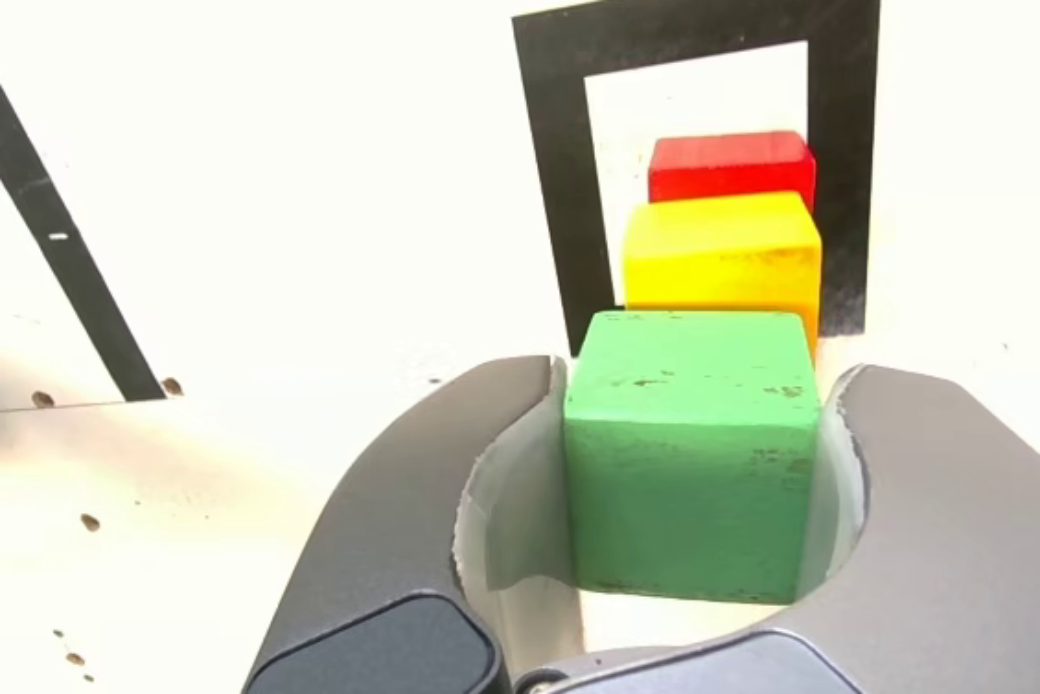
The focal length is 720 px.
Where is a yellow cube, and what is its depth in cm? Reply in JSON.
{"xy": [746, 251], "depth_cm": 13.9}
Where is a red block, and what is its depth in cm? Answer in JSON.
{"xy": [742, 162], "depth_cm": 17.2}
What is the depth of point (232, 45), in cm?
21.1
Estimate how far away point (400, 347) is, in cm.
25.5
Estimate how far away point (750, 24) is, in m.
0.186
